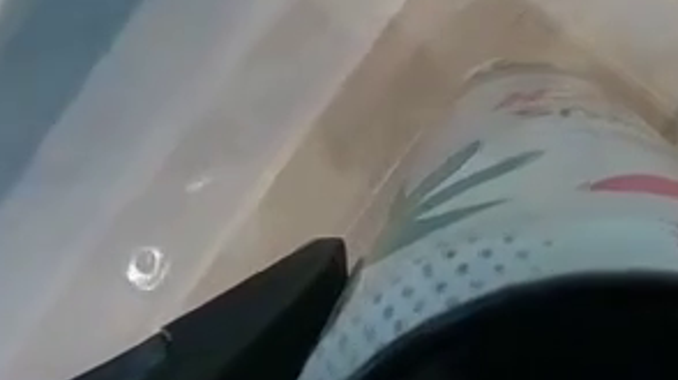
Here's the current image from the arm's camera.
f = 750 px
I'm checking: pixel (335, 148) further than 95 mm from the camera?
Yes.
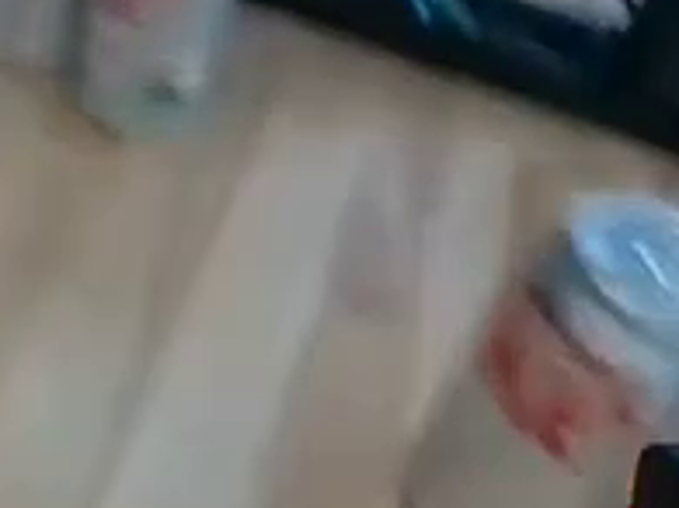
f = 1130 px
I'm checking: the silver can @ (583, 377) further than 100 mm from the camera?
Yes.
